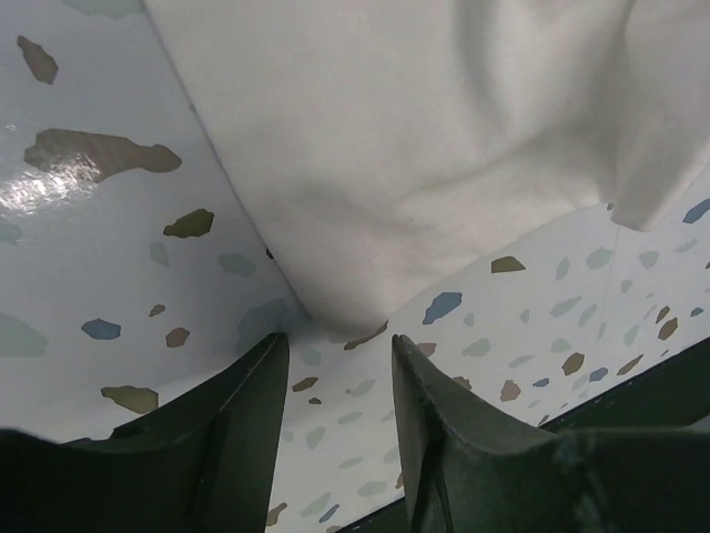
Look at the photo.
Lateral offset, tool tip to the white cloth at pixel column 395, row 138? Use centimeters. Answer: right: 1.8 cm
How much reach is still needed along the approach axis to get level with the white cloth? Use centimeters. Answer: approx. 3.0 cm
